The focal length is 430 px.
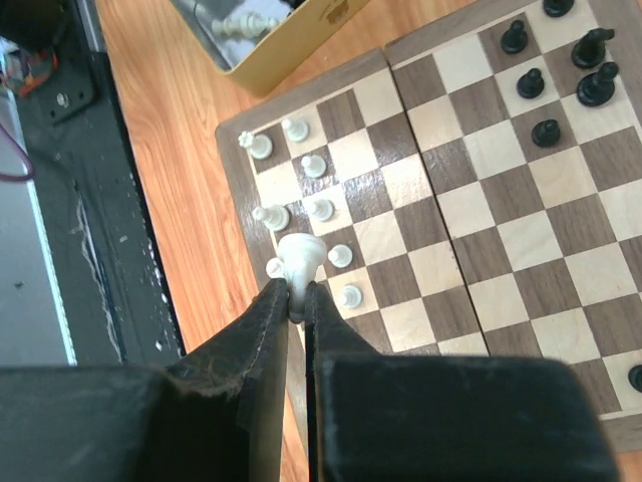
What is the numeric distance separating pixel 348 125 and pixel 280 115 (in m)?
0.055

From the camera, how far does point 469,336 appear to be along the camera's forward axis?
0.275 m

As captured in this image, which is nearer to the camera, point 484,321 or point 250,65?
point 484,321

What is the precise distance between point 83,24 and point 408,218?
385mm

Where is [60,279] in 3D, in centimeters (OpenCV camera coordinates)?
(-25.7, 3.8, 41.9)

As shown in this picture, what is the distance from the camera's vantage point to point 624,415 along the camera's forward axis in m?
0.247

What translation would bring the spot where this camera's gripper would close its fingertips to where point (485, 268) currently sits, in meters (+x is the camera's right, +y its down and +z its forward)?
(0.112, 0.000, 0.124)

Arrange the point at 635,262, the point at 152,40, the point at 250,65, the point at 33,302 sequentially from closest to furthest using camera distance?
the point at 635,262 < the point at 250,65 < the point at 152,40 < the point at 33,302

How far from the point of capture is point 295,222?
1.042 feet

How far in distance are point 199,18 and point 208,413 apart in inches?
15.79

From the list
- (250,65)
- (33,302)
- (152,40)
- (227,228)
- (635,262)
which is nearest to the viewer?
(635,262)

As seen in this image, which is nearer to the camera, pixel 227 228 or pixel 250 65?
pixel 250 65

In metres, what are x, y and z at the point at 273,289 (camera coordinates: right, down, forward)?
(-0.015, 0.015, 0.131)

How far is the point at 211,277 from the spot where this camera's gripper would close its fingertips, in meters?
0.236

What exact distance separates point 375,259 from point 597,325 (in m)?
0.137

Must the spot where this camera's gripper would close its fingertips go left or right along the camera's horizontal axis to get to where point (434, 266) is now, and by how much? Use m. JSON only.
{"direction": "right", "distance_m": 0.083}

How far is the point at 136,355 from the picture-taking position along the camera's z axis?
1.284 ft

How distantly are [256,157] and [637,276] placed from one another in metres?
0.256

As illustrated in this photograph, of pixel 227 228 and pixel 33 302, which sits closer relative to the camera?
pixel 227 228

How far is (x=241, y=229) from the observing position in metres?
0.333

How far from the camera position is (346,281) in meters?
0.303

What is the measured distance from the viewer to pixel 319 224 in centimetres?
31.1

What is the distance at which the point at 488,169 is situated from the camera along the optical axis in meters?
0.275

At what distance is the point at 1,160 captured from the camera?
0.455 metres

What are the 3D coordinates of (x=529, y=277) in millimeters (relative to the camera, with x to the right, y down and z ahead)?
(128, 22, 265)

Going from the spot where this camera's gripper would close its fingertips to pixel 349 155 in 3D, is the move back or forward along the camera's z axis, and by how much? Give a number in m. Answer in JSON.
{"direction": "forward", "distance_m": 0.156}
